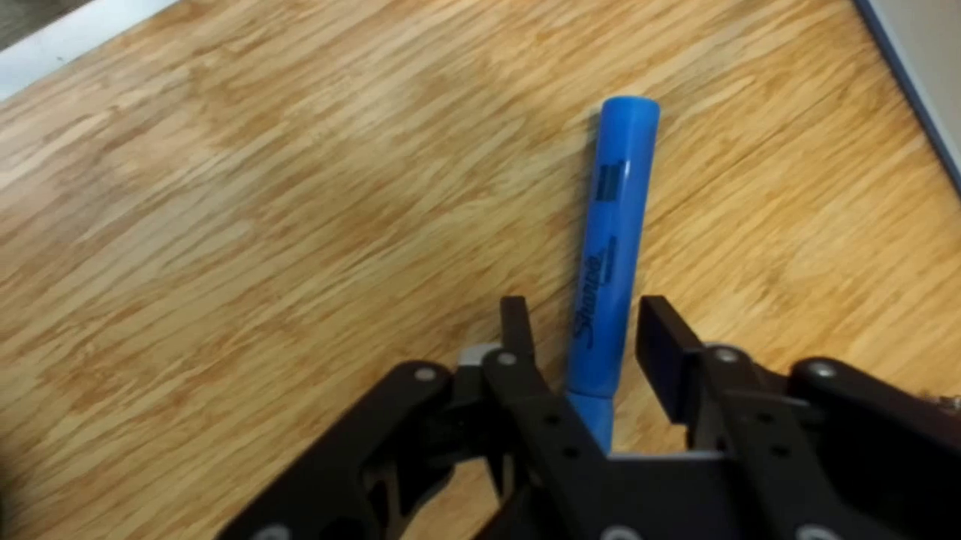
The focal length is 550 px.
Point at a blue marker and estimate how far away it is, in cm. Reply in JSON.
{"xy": [628, 113], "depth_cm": 16.5}
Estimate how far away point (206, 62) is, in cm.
16.2
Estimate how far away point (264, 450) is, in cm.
16.4
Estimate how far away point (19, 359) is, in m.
0.153
